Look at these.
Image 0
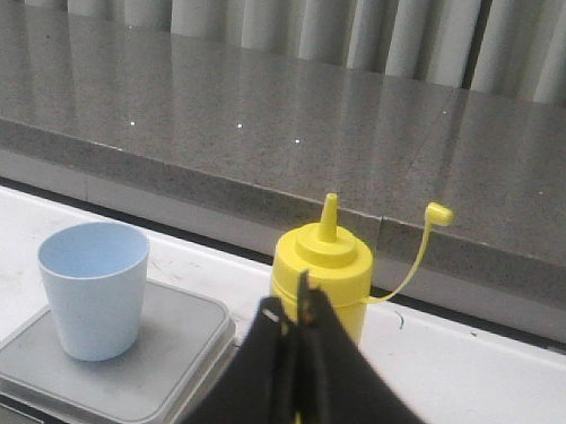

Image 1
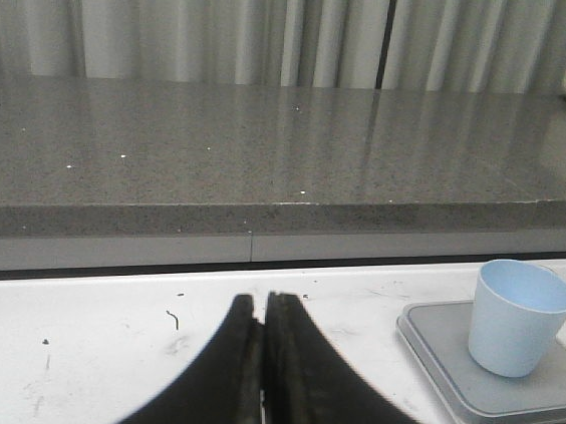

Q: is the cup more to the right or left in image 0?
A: Left.
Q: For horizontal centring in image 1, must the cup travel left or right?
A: Left.
